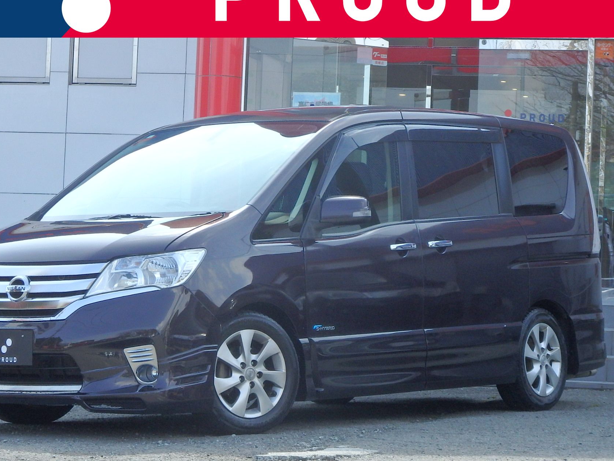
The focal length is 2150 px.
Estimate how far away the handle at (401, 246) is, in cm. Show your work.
Endpoints: (389, 247), (416, 246)
Physical size ≈ 14.6 cm
Size in pixels = √((416 − 389)² + (247 − 246)²) = 27 px
Distance = focal length × physical size ÷ size in pixels = 2150 × 14.6 ÷ 27 = 1162.6 cm
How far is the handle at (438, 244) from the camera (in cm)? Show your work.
Endpoints: (427, 245), (452, 244)
Physical size ≈ 14.2 cm
Size in pixels = √((452 − 427)² + (245 − 244)²) = 25 px
Distance = focal length × physical size ÷ size in pixels = 2150 × 14.2 ÷ 25 = 1221.2 cm
